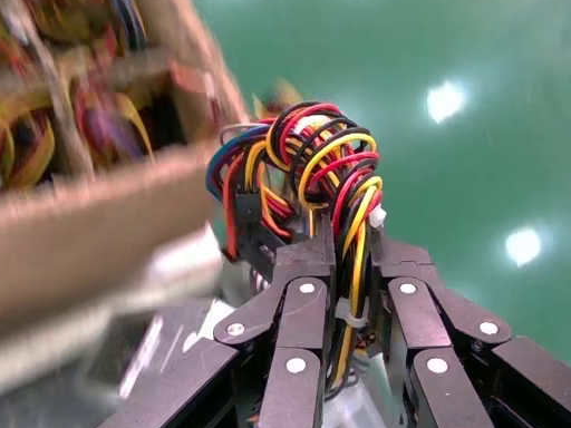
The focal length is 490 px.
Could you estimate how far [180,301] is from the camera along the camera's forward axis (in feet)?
1.331

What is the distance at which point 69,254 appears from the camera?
12.71 inches

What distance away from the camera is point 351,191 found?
141 millimetres

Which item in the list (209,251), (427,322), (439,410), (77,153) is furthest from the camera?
(209,251)

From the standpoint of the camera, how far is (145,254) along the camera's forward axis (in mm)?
390

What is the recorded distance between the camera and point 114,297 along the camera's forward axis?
1.294 ft

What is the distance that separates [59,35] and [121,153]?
119mm

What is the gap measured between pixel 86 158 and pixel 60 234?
4.9 centimetres

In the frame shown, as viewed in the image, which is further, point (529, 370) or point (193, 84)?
point (193, 84)

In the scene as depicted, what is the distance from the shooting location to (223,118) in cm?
35.6

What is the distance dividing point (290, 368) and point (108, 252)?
0.293 metres

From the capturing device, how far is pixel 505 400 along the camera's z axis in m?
0.091

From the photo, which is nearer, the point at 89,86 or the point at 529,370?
the point at 529,370

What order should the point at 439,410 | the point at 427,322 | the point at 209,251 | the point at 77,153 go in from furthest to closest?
the point at 209,251
the point at 77,153
the point at 427,322
the point at 439,410

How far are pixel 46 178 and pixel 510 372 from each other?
1.004ft

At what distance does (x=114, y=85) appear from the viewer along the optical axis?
341mm

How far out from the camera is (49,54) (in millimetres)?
326

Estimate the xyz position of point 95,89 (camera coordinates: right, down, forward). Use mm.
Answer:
(-125, -82, 329)

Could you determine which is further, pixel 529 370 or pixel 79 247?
pixel 79 247

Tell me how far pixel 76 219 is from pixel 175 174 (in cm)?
6.4

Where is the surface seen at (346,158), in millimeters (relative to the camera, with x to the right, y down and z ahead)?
(18, -16, 142)

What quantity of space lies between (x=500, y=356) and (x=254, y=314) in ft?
0.165

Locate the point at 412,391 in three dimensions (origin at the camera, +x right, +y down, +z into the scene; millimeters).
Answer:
(24, 33, 88)
